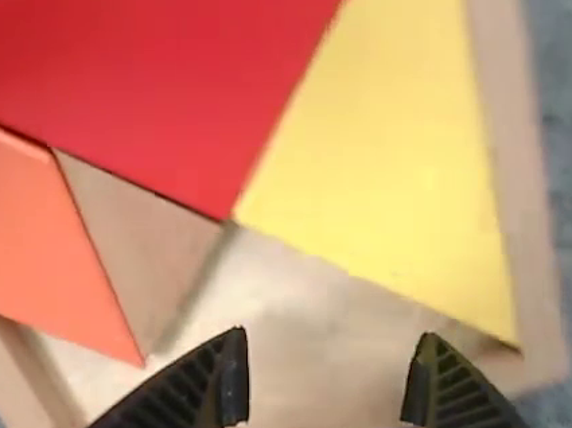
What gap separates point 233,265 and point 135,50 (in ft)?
0.160

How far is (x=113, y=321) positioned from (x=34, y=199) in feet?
0.095

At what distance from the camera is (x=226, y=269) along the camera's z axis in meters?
0.132

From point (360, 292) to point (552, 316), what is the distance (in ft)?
0.137

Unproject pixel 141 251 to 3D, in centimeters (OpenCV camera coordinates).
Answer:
(-2.9, 0.7, 12.1)

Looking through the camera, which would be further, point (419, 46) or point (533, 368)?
point (533, 368)

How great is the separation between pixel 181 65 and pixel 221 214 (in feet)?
0.093

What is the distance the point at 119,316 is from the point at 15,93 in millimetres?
47

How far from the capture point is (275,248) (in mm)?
131

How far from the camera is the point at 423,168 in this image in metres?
0.119

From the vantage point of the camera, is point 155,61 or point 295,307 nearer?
point 155,61

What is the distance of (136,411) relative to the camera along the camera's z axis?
0.097m

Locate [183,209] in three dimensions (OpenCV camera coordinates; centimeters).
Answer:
(-2.0, -0.1, 11.9)

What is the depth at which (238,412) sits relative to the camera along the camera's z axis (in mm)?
114

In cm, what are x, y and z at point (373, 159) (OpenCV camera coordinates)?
(1.7, -1.0, 11.8)

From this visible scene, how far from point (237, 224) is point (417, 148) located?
0.040 metres

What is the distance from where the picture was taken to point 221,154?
0.375 feet

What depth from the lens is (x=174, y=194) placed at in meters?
0.116

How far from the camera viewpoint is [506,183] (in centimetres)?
12.2

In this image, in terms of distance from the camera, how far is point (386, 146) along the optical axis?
11.7 cm
